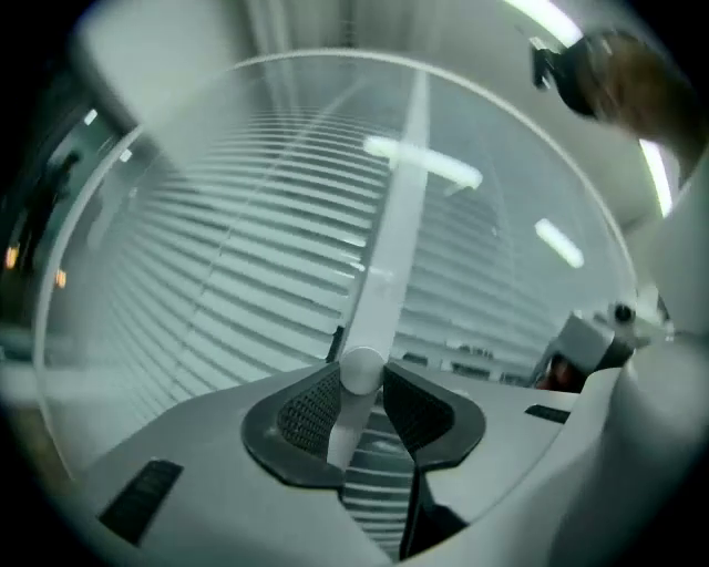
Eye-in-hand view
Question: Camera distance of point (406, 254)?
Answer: Approximately 12.6 centimetres.

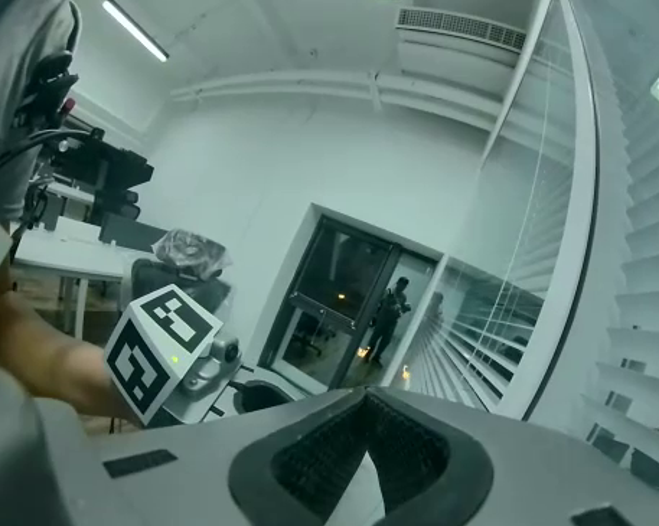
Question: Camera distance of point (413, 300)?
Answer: Approximately 183.9 centimetres.

